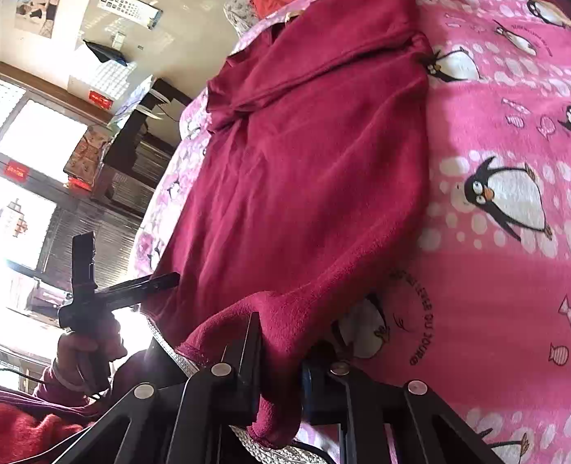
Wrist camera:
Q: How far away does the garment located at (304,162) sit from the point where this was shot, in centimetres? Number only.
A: 21.2
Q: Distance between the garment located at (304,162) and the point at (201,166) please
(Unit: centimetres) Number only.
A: 24.3
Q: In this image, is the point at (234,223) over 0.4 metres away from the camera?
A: nope
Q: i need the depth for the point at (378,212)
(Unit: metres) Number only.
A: 0.141
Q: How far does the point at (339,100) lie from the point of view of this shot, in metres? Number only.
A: 0.207
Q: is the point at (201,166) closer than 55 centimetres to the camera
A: yep
